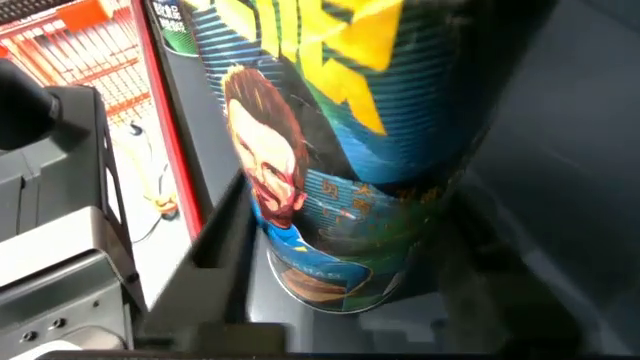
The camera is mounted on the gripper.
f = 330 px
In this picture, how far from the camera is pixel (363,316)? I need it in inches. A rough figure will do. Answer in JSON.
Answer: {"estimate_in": 6}
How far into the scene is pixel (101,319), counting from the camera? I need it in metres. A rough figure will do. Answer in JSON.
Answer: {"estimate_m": 0.30}
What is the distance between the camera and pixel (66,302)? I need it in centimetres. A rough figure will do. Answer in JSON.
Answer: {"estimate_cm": 32}
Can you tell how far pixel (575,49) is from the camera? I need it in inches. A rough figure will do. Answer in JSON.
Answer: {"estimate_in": 9}
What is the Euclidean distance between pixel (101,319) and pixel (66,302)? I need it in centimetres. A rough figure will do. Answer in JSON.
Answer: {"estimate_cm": 5}
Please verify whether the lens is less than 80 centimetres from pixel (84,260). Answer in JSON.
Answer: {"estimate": true}
